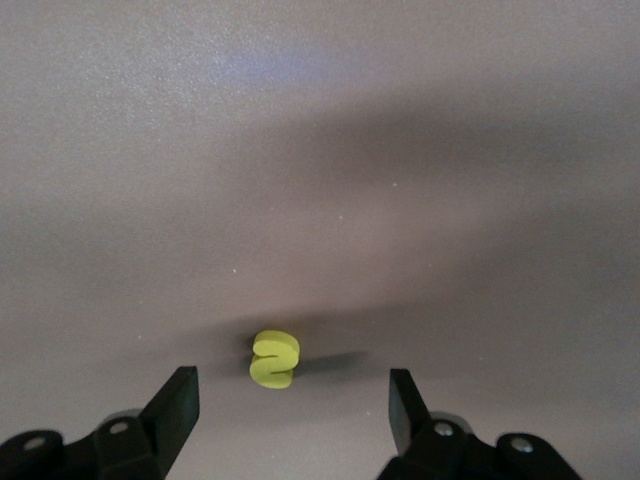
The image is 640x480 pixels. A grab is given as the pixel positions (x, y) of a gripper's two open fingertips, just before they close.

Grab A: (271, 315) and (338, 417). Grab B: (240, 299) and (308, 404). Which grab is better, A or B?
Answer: B

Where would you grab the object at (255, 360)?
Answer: [[229, 346], [321, 366]]

